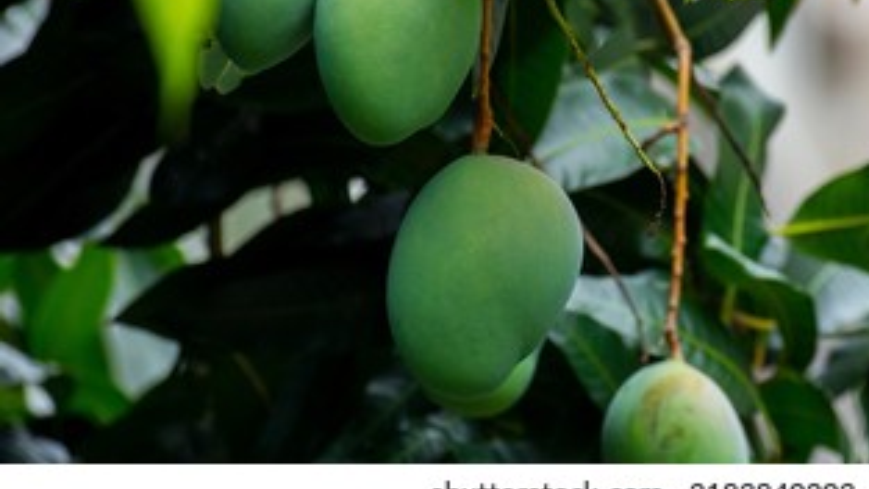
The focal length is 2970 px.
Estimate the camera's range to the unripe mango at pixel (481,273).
1.20 m
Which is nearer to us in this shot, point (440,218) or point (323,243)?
Point (440,218)
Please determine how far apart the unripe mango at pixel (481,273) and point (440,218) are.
0.03 m
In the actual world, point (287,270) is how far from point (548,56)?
0.26 m
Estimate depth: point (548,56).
1.56 m
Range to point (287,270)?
1.73 m
